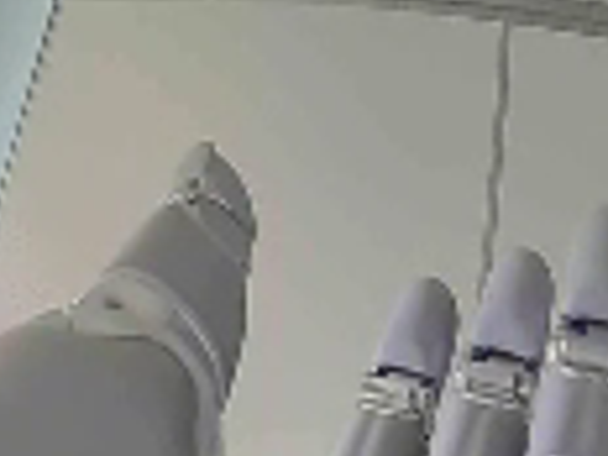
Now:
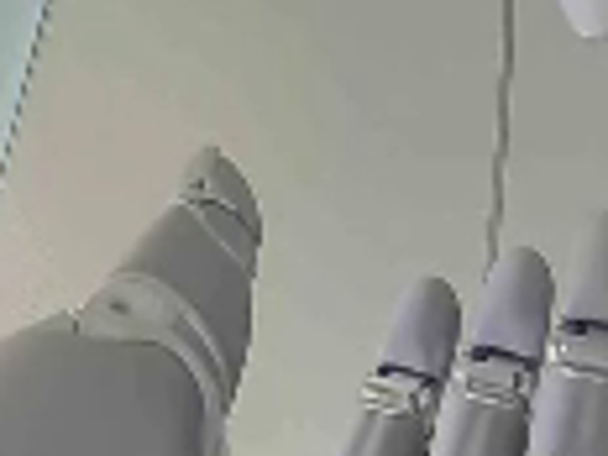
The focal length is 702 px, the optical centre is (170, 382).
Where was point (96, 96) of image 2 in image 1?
[93, 129]
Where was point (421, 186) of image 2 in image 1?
[414, 231]
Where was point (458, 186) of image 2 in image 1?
[450, 232]
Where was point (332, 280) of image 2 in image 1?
[324, 321]
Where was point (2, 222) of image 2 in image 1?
out of view
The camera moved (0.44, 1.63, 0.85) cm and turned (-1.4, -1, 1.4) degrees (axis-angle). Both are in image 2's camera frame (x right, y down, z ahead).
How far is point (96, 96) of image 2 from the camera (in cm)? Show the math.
Same point in image 1: (93, 129)
Lens distortion: too large to triangulate
Depth ≈ 114.4 cm
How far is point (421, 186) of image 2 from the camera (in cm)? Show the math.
Same point in image 1: (414, 231)
Lens distortion: too large to triangulate
Depth ≈ 89.3 cm
